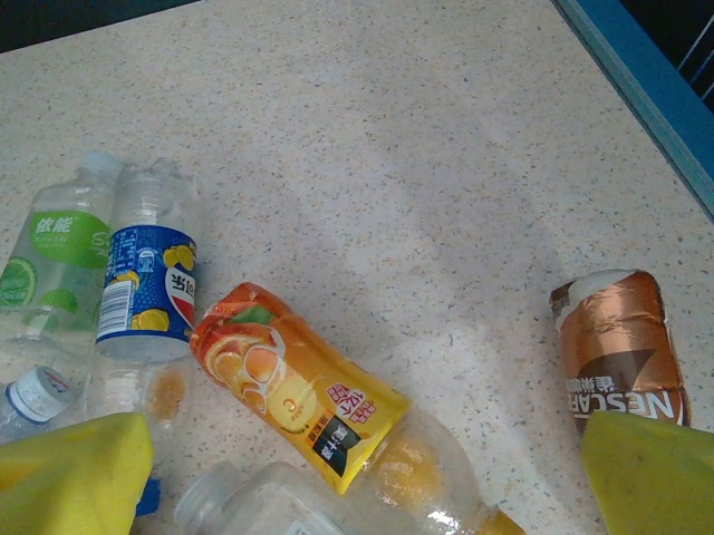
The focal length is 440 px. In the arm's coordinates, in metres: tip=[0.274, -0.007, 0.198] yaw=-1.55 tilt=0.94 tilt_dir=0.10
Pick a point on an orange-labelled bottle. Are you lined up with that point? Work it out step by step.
Orange-labelled bottle: at (297, 389)
Spot straight below the gripper: (394, 468)
Gap right in the picture ≈ -0.049 m
Gap up in the picture ≈ 0.039 m
Picture right, in the arm's axes = (cos(yaw), sin(yaw)) = (cos(-1.55), sin(-1.55)) = (0.021, -1.000)
Picture up, in the arm's axes = (-sin(yaw), cos(yaw)) = (1.000, 0.021)
Move = gap right * picture right + gap up * picture up = -0.049 * (0.021, -1.000) + 0.039 * (1.000, 0.021) = (0.038, 0.050) m
New position = tip + move = (0.274, -0.007) + (0.038, 0.050) = (0.312, 0.043) m
Distance to move = sqrt(0.038^2 + 0.050^2) = 0.063 m
Lined up (within 0.02 m)? 0.063 >= 0.02, so no
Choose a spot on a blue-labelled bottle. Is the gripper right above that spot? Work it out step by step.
Blue-labelled bottle: at (145, 278)
Spot straight below the gripper: (394, 468)
Gap right in the picture ≈ -0.152 m
Gap up in the picture ≈ 0.110 m
Picture right, in the arm's axes = (cos(yaw), sin(yaw)) = (cos(-1.55), sin(-1.55)) = (0.021, -1.000)
Picture up, in the arm's axes = (-sin(yaw), cos(yaw)) = (1.000, 0.021)
Move = gap right * picture right + gap up * picture up = -0.152 * (0.021, -1.000) + 0.110 * (1.000, 0.021) = (0.107, 0.154) m
New position = tip + move = (0.274, -0.007) + (0.107, 0.154) = (0.381, 0.147) m
Distance to move = sqrt(0.107^2 + 0.154^2) = 0.188 m
Lined up (within 0.02 m)? 0.188 >= 0.02, so no
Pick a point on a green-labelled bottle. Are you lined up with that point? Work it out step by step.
Green-labelled bottle: at (49, 252)
Spot straight below the gripper: (394, 468)
Gap right in the picture ≈ -0.226 m
Gap up in the picture ≈ 0.134 m
Picture right, in the arm's axes = (cos(yaw), sin(yaw)) = (cos(-1.55), sin(-1.55)) = (0.021, -1.000)
Picture up, in the arm's axes = (-sin(yaw), cos(yaw)) = (1.000, 0.021)
Move = gap right * picture right + gap up * picture up = -0.226 * (0.021, -1.000) + 0.134 * (1.000, 0.021) = (0.129, 0.229) m
New position = tip + move = (0.274, -0.007) + (0.129, 0.229) = (0.403, 0.222) m
Distance to move = sqrt(0.129^2 + 0.229^2) = 0.263 m
Lined up (within 0.02 m)? 0.263 >= 0.02, so no
